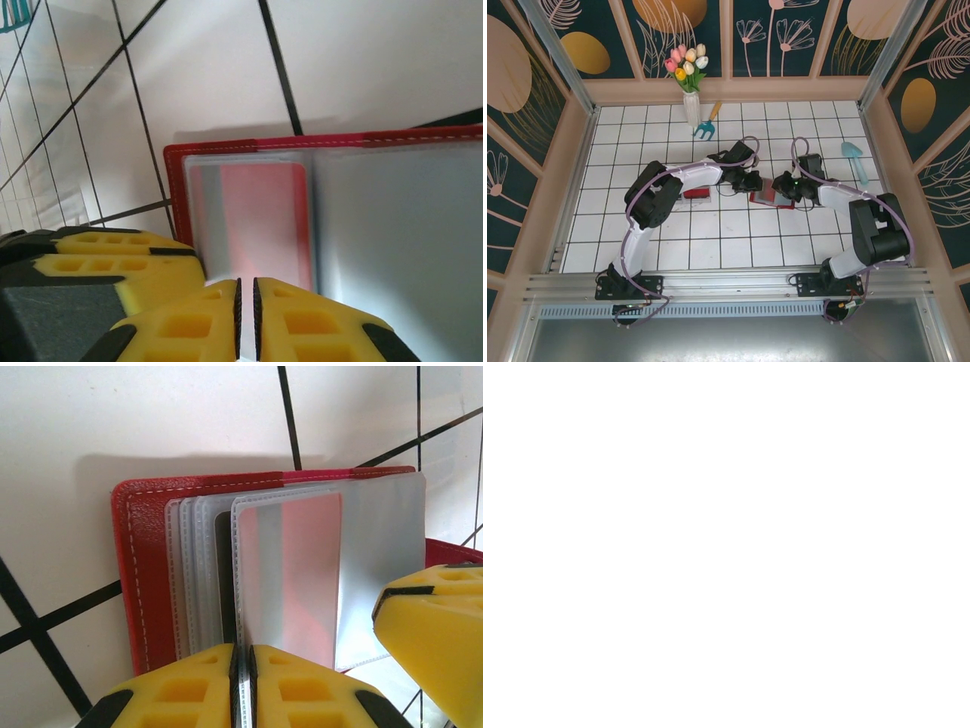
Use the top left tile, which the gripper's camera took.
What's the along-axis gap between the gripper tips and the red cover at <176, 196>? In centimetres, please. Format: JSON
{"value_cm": 7.3}

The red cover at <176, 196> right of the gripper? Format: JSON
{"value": false}

